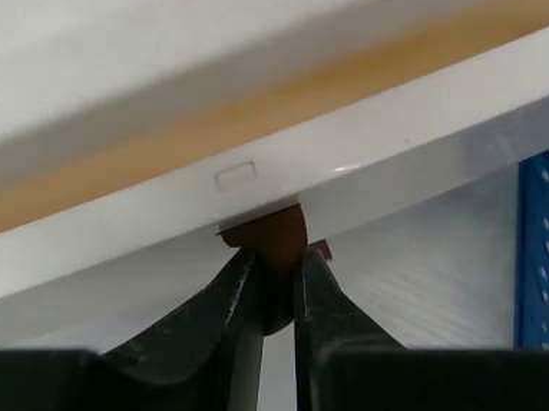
How far into the scene is the small brown knob @ (267, 237), counting from the camera? Roughly is fine. Answer: It's about 6 inches away.
I want to know how far the spot at pixel (207, 361) is from the camera. Roughly is fine. Answer: The depth is 3 inches.
Which is nearer to us in this shot, the spot at pixel (307, 181) or the spot at pixel (168, 52)? Answer: Going with the spot at pixel (168, 52).
How far does the spot at pixel (13, 98) lie from the point of view of this shot? Roughly is fine. Answer: Somewhere near 5 inches.
Please tell me the depth of the spot at pixel (83, 334) as seen from the camera. Roughly is fine. Answer: The depth is 13 inches.
the depth at the spot at pixel (134, 204)? Roughly is fine. Answer: That's 5 inches.
